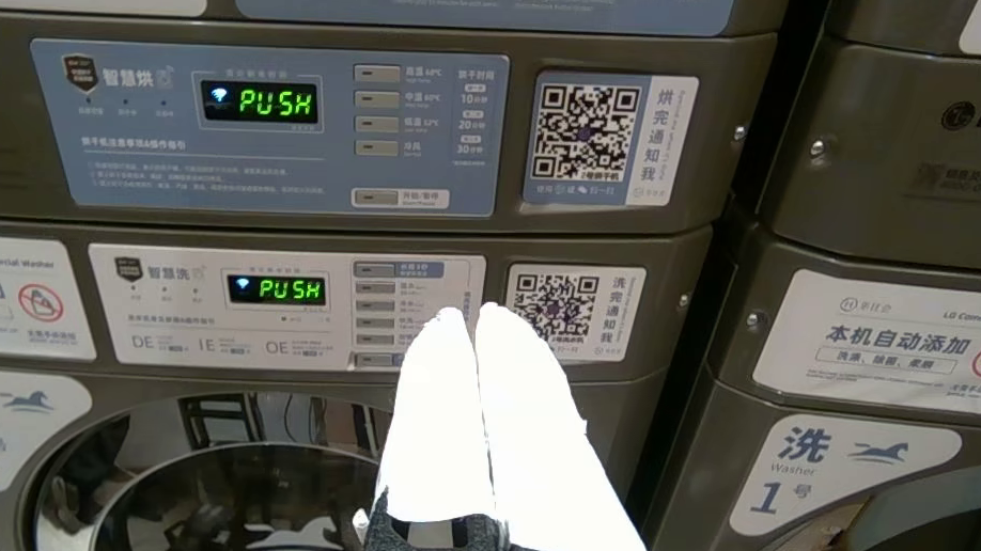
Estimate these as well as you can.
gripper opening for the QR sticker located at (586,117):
2.5 inches
